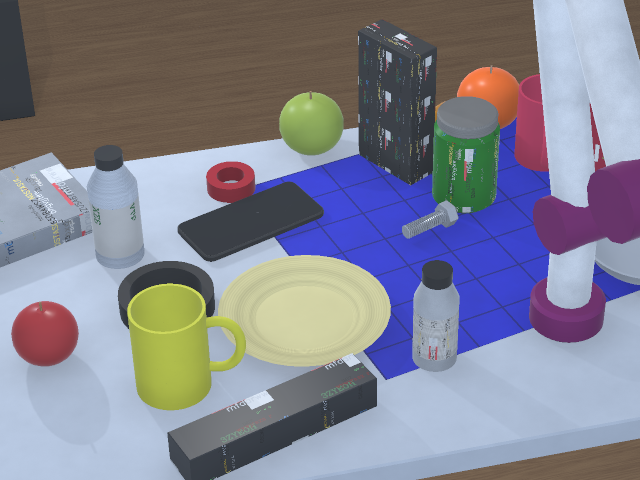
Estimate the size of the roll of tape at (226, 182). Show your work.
True size ≈ 5.4 cm
Opposite edges: (207, 182), (254, 182)
Size in the image = 254 - 207 = 47 px
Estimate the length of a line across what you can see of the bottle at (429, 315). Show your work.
True size ≈ 4.4 cm
Opposite edges: (413, 315), (458, 316)
Size in the image = sqrt((458 - 413)^2 + (316 - 315)^2) = 45 px
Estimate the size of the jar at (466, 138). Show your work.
True size ≈ 12.9 cm
Opposite edges: (463, 212), (468, 96)
Size in the image = sqrt((468 - 463)^2 + (212 - 96)^2) = 116 px
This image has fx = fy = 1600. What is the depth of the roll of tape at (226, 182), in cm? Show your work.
Depth = focal length * true size / size in the image = 1600 * 5.4 / 47 = 183.8 cm
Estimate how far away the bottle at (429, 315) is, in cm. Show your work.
Depth = focal length * true size / size in the image = 1600 * 4.4 / 45 = 156.4 cm
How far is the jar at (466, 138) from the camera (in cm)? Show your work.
Depth = focal length * true size / size in the image = 1600 * 12.9 / 116 = 177.9 cm
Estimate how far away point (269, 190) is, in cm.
183.5
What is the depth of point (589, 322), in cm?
161.4
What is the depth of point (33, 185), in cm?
181.5
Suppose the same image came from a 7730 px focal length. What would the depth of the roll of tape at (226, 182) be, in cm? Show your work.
Depth = focal length * true size / size in the image = 7730 * 5.4 / 47 = 888.1 cm
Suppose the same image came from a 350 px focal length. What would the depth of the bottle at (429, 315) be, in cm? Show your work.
Depth = focal length * true size / size in the image = 350 * 4.4 / 45 = 34.2 cm
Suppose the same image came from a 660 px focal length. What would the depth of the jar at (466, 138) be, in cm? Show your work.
Depth = focal length * true size / size in the image = 660 * 12.9 / 116 = 73.4 cm
